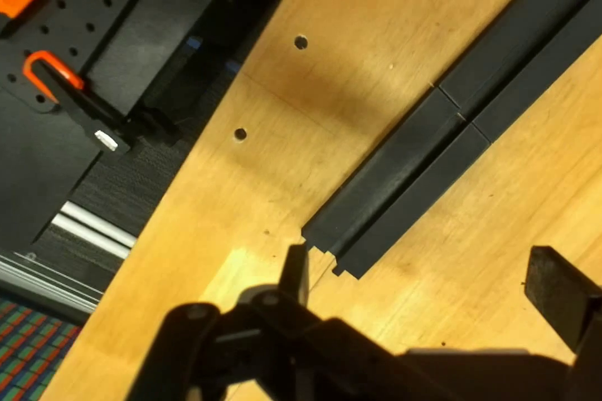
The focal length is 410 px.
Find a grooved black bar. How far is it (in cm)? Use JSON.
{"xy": [391, 165], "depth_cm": 31.7}
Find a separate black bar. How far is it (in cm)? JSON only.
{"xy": [467, 146], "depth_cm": 31.6}
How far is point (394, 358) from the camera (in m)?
0.084
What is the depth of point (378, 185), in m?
0.320
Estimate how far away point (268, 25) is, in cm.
28.6
